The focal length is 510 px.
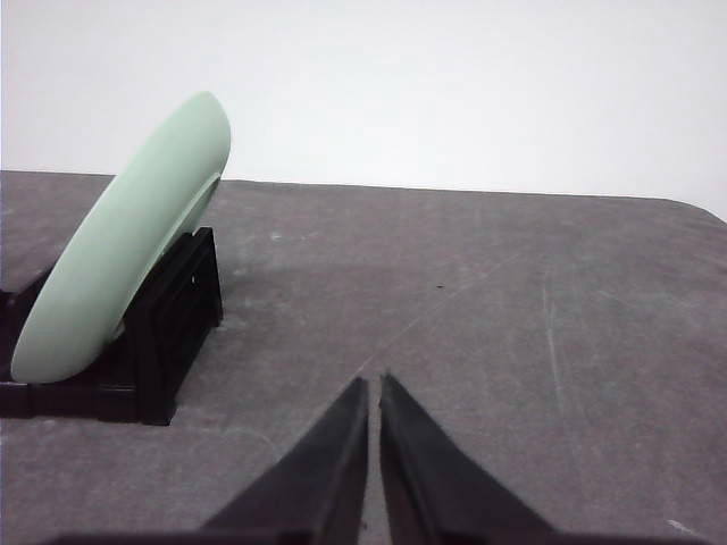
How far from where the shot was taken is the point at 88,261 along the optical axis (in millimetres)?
225

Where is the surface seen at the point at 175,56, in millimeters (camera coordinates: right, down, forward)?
(-250, -271, 651)

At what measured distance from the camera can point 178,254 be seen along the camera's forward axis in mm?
320

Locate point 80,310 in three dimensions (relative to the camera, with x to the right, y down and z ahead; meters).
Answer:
(-0.133, 0.018, 0.233)

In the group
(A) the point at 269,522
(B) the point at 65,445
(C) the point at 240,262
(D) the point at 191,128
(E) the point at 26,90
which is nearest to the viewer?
(A) the point at 269,522

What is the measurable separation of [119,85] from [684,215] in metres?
0.74

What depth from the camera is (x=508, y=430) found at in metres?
0.31

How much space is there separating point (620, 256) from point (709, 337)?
0.15m

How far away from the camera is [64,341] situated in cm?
23.9

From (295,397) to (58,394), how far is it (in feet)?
0.45

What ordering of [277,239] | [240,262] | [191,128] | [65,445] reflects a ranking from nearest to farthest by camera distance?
1. [191,128]
2. [65,445]
3. [240,262]
4. [277,239]

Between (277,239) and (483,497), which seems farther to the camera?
(277,239)

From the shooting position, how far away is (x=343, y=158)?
0.71m

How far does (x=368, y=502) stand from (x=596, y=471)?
0.420ft

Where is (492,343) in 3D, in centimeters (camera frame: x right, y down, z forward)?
(9.1, 5.5, 39.1)

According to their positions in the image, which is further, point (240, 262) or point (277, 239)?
point (277, 239)

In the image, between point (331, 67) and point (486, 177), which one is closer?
point (331, 67)

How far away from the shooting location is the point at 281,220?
1.941 feet

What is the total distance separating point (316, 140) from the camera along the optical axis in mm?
696

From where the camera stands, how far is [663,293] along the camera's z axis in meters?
0.47

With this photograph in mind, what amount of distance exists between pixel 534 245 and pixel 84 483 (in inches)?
18.02

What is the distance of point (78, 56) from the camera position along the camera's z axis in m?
0.65

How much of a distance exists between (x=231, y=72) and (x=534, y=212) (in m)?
0.42
